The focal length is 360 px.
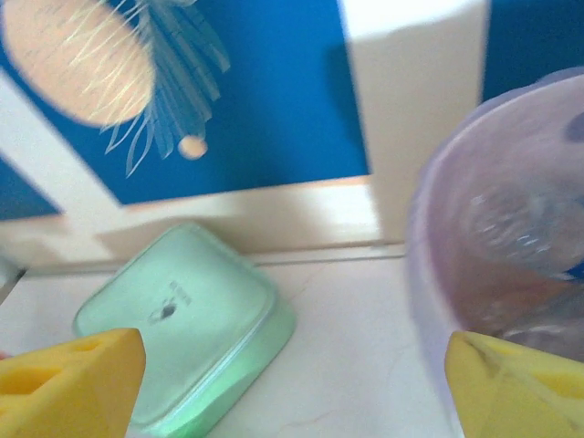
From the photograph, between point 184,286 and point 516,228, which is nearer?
point 516,228

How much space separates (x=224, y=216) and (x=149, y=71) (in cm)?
24.4

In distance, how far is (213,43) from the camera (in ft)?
1.216

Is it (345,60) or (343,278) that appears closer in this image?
(345,60)

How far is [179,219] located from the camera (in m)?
0.601

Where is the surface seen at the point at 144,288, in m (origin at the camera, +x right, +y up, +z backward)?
(-0.208, -0.100, -0.510)

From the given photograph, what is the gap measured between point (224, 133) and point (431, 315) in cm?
36.3

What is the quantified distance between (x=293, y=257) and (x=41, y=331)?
1.555 feet

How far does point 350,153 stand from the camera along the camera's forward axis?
1.479 feet

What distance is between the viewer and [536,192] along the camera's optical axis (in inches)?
11.16

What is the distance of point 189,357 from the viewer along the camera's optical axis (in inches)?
16.26

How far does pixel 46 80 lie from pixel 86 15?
4.53 inches

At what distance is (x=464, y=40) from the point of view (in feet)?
1.095

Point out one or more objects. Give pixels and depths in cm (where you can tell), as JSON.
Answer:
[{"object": "lilac-lined bin", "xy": [428, 229], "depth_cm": 18.7}, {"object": "clear bottle", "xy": [521, 229]}]

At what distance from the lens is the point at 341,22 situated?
0.338 metres

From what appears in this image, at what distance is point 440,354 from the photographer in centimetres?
15.8

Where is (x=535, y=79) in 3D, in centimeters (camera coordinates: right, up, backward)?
(24.2, 13.8, -35.1)

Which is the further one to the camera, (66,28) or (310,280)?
(310,280)
